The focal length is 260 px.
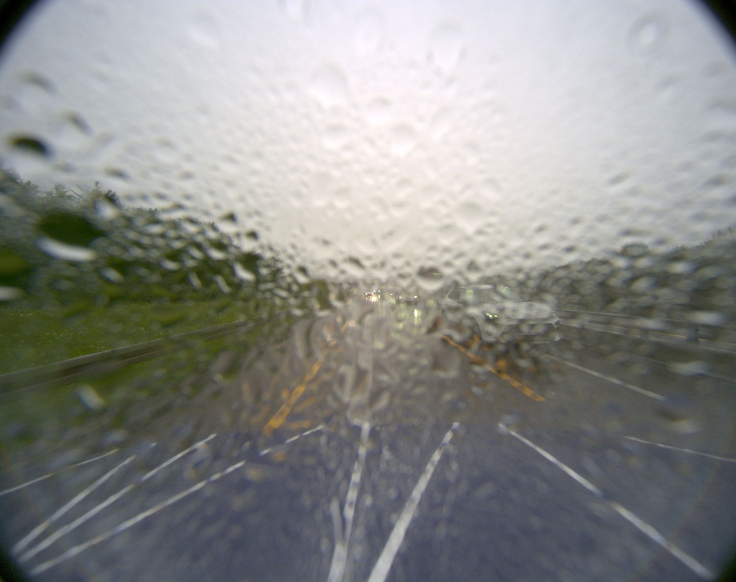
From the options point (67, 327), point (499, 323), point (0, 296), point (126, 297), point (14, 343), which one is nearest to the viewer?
point (499, 323)

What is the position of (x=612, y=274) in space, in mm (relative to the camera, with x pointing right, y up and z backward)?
(37819, 3091, -40244)

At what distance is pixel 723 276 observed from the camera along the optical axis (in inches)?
1065

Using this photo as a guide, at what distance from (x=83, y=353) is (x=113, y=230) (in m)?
32.1

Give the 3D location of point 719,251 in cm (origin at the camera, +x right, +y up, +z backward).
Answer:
(3804, 464, -2810)

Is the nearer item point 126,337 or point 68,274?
point 126,337

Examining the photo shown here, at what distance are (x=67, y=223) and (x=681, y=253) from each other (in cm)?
6922

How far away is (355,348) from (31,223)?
33529mm

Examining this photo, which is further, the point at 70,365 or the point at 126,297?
the point at 126,297

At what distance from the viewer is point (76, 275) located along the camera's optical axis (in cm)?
2331

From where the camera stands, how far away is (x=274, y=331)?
9.49 meters

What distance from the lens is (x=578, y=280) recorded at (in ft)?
154

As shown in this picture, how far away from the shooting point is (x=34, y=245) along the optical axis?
20.7 m

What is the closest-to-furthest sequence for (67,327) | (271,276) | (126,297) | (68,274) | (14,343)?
(14,343), (67,327), (68,274), (126,297), (271,276)

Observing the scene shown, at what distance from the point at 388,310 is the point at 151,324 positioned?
13862 millimetres

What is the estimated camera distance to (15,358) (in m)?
6.66

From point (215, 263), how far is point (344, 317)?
32174mm

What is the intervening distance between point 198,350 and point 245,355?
5.62 ft

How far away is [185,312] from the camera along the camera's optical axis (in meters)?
17.8

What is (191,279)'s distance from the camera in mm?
35479

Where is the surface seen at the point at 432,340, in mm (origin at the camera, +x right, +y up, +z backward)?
(1973, -1481, -8158)

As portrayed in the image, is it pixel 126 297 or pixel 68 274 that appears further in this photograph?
pixel 126 297

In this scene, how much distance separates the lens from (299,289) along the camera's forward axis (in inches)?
2146
